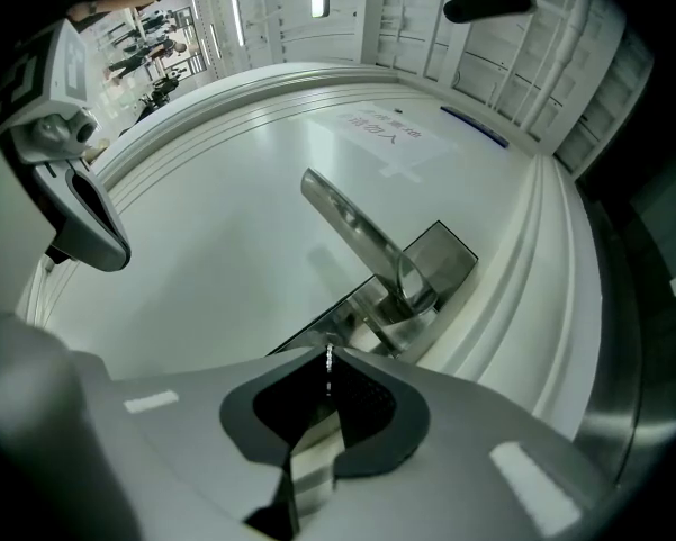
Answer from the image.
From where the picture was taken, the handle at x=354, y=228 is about 10.6 cm away.
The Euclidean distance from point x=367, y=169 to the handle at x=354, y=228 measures 18.9 cm.
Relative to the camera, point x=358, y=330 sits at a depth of 13.8 cm.
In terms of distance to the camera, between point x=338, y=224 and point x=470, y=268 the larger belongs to point x=470, y=268.
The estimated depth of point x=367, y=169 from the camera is 23.7 cm.
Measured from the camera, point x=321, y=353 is 9.9 cm away.
